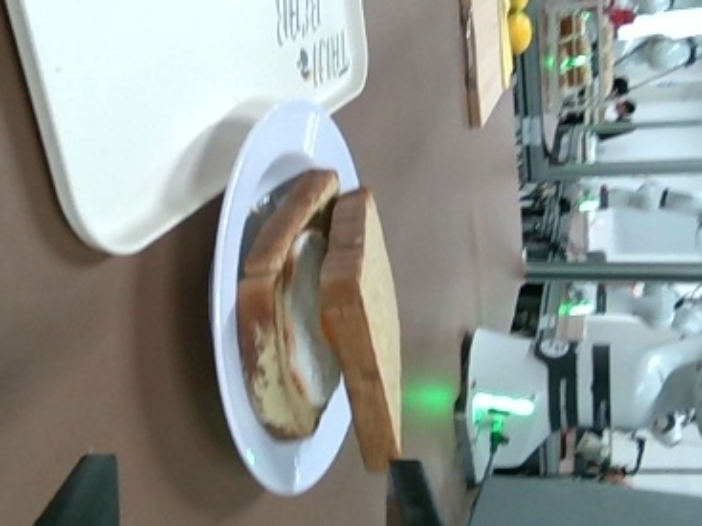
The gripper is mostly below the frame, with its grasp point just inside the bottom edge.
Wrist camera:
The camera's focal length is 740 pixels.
The top slice, left or right of the fingertips, and how much?
[A] 42 millimetres to the left
[B] 42 millimetres to the right
Answer:
[B]
How far must I push the gripper forward so the fingertips line up with the top slice?
[A] 130 millimetres
[B] 195 millimetres
[C] 440 millimetres
[D] 293 millimetres
Answer:
[B]
wrist camera vertical offset from the tool axis to the top slice
I need it in mm.
Answer:
4 millimetres up
